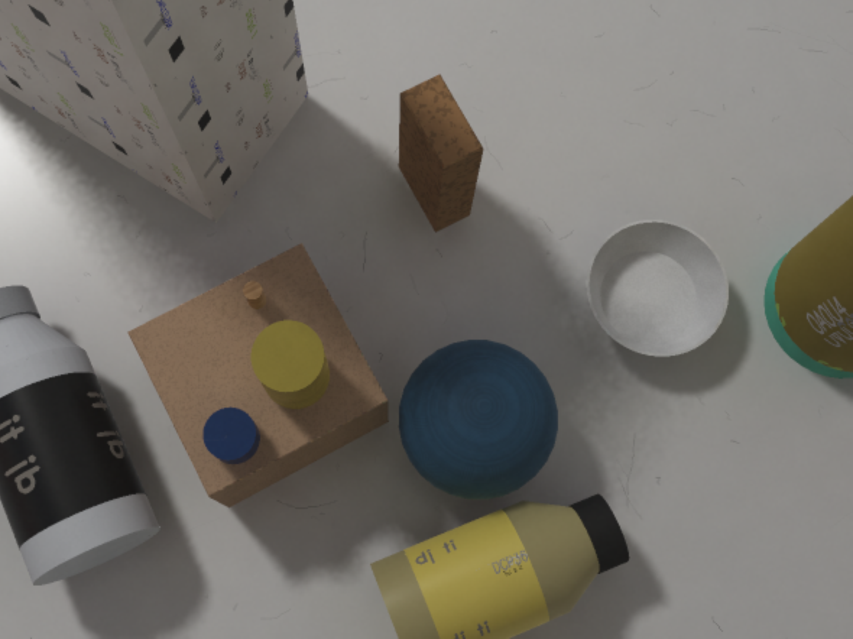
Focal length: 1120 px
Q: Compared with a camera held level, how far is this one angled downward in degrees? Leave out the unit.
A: 76
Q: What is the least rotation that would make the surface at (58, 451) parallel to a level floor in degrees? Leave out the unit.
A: 14
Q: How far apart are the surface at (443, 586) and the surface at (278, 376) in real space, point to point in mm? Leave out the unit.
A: 108
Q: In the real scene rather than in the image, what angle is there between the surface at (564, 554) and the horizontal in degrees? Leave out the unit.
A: 30
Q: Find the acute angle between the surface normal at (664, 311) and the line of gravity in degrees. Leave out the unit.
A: 0
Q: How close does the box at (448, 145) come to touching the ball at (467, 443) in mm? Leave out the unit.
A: 61
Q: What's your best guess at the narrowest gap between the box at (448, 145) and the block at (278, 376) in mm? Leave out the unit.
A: 62
